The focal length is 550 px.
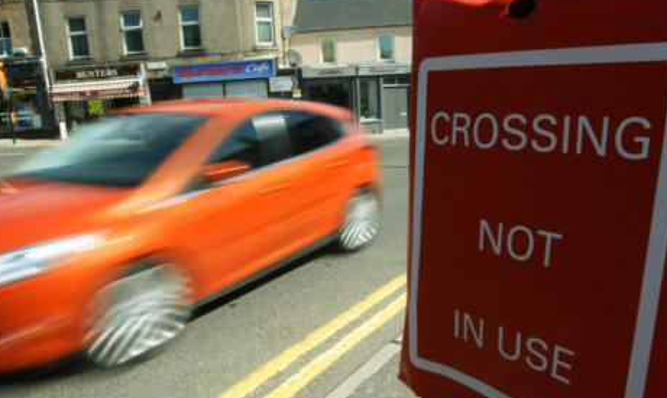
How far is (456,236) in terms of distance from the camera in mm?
1380

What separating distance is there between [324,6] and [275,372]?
89.1ft

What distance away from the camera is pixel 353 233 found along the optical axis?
5598 mm

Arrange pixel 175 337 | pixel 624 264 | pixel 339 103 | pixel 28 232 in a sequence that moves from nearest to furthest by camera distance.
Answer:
pixel 624 264, pixel 28 232, pixel 175 337, pixel 339 103

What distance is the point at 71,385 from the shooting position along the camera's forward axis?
3.12 metres

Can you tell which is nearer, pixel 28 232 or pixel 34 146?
pixel 28 232

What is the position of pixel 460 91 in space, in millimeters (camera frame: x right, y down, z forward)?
(295, -248, 1316)

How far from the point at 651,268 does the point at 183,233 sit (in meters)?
2.98

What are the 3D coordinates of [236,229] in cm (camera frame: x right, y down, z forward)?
(-71, 22, 401)

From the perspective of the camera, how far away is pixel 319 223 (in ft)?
16.4

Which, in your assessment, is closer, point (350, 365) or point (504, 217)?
point (504, 217)

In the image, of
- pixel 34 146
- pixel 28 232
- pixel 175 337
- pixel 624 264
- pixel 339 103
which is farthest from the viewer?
pixel 339 103

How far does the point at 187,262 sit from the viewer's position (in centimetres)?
363

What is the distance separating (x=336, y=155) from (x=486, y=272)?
3961 mm

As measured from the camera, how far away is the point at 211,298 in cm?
388

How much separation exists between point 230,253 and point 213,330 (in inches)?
21.9

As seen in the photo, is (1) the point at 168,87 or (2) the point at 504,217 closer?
(2) the point at 504,217

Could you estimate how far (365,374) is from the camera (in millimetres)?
3193

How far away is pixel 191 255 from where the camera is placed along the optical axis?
12.0 ft

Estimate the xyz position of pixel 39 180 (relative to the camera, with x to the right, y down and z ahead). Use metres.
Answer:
(-2.11, -0.13, 3.90)

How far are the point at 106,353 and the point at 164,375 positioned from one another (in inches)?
14.9

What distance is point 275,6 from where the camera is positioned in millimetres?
25333

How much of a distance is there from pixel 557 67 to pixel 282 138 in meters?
3.68
